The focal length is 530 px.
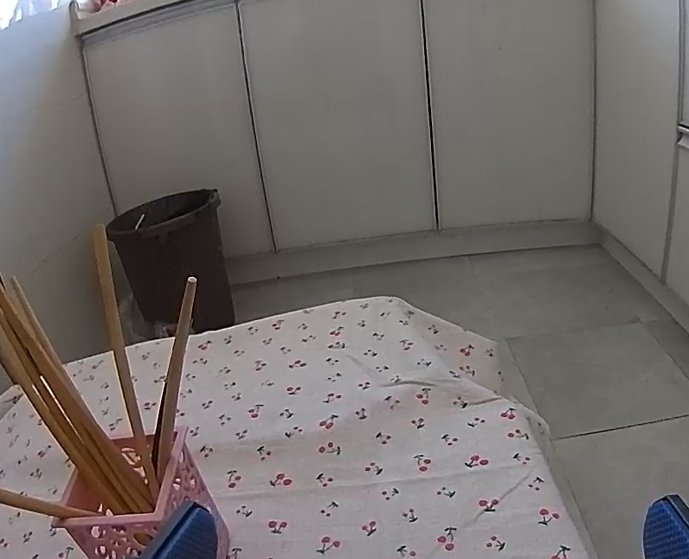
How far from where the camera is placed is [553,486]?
0.340 metres

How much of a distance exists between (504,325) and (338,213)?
48.8 cm

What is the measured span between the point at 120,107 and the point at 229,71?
0.931 feet

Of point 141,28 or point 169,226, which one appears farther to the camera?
point 141,28

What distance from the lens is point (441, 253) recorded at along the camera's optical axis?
4.359 feet

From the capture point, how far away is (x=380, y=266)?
1.351m

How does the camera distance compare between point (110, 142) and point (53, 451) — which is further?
point (110, 142)

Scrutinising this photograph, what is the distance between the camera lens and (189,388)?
516 mm

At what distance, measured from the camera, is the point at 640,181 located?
3.166ft

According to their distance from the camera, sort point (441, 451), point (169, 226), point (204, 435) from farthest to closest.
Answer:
point (169, 226)
point (204, 435)
point (441, 451)

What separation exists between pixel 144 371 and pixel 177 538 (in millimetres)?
505

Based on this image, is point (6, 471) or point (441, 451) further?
point (6, 471)

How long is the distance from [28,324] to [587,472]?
0.682 metres

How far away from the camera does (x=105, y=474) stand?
11.39 inches

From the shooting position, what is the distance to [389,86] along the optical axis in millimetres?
1150

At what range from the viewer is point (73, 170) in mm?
1092

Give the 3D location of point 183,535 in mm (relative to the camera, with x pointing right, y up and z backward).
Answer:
(-35, -50, -96)

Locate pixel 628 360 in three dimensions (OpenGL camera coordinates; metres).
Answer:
(0.510, -0.136, -0.858)

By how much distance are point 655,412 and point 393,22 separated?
3.101 feet

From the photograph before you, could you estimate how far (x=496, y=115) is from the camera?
1165 millimetres

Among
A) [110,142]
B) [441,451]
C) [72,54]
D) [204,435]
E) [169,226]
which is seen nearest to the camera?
[441,451]

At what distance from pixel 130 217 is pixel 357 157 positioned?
21.19 inches

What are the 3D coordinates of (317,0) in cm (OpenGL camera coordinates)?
(-8.1, 61.9, -106.9)
